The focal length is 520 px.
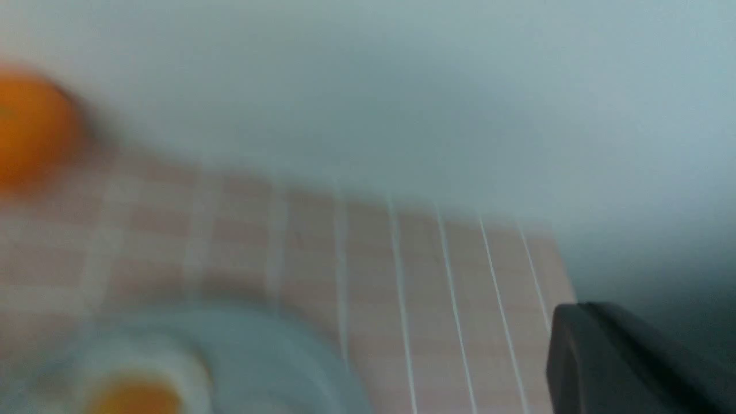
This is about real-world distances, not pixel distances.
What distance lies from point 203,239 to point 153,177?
0.045 metres

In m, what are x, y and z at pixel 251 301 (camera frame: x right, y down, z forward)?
(-0.069, 0.046, 0.281)

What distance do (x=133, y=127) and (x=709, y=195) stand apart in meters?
0.473

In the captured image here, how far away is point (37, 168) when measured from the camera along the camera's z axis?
25.7cm

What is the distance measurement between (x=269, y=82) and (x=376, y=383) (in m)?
0.185

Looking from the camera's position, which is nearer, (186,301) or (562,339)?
(562,339)

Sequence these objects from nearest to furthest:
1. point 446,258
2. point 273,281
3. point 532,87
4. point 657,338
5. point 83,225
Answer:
point 657,338
point 83,225
point 273,281
point 532,87
point 446,258

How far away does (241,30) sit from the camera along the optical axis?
0.269m

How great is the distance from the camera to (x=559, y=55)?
11.97 inches

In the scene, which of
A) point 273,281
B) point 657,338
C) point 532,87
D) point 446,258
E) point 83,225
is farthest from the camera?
point 446,258

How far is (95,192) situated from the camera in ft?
0.887

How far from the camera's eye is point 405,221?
371 millimetres

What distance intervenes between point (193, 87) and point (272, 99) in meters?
0.046

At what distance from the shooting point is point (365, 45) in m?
0.285

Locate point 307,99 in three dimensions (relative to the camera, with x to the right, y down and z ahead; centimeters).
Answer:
(-4.4, -7.3, 32.3)

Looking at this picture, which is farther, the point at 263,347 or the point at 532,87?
the point at 532,87

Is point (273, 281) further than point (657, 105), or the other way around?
point (657, 105)

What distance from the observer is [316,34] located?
27.6cm

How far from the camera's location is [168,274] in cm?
26.5

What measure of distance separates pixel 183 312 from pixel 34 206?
0.087 meters

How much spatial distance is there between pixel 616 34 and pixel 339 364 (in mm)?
237

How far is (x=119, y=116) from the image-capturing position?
30.0 centimetres

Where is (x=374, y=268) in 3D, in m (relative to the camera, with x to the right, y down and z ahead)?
(-0.003, 0.034, 0.336)
